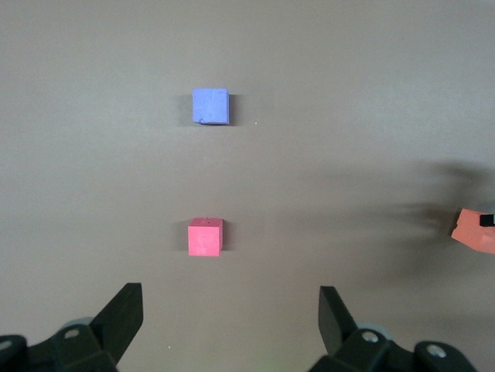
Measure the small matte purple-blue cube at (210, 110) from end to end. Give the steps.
Physical size ≈ 6.2 cm
Opposite edges: (210, 88), (210, 124)
Size in the image = 124 - 88 = 36 px
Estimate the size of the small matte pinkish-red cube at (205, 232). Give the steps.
Physical size ≈ 7.5 cm
Opposite edges: (205, 218), (205, 255)
Size in the image = 255 - 218 = 37 px
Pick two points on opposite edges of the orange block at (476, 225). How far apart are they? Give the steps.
Physical size ≈ 7.0 cm
Opposite edges: (472, 248), (479, 211)
Size in the image = √((479 - 472)² + (248 - 211)²) = 38 px
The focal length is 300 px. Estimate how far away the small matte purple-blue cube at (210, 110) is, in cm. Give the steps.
Distance from the camera = focal length · physical size / size in the image = 300 · 6.2 / 36 = 51.7 cm
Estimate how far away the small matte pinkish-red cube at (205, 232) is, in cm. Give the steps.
Distance from the camera = focal length · physical size / size in the image = 300 · 7.5 / 37 = 60.8 cm
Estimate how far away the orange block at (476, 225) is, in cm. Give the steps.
Distance from the camera = focal length · physical size / size in the image = 300 · 7.0 / 38 = 55.3 cm
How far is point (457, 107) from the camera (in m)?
0.59
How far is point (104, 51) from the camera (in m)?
0.57
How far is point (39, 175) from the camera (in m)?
0.61
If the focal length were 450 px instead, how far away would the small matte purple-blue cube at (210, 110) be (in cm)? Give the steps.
Distance from the camera = focal length · physical size / size in the image = 450 · 6.2 / 36 = 77.5 cm
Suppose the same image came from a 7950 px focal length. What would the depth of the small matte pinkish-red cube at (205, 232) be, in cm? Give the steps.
Distance from the camera = focal length · physical size / size in the image = 7950 · 7.5 / 37 = 1611.5 cm
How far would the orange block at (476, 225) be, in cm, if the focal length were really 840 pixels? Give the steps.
Distance from the camera = focal length · physical size / size in the image = 840 · 7.0 / 38 = 154.7 cm
